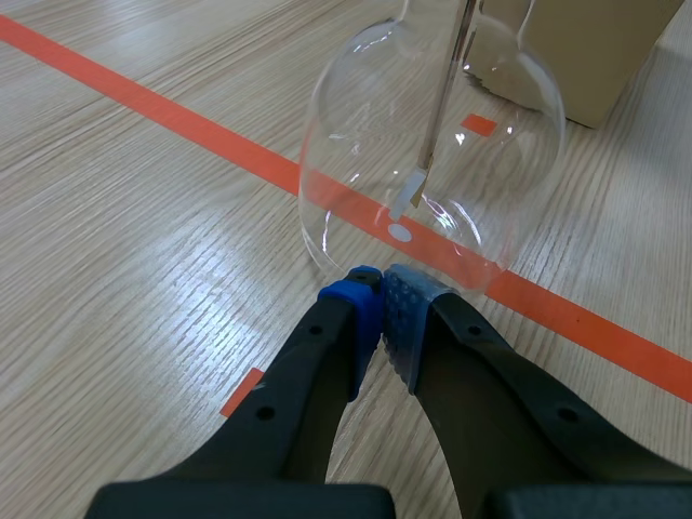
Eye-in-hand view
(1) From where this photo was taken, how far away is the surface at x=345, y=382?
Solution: 0.101 meters
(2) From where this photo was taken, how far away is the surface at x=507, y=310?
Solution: 0.184 meters
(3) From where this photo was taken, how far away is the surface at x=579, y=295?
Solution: 0.193 meters
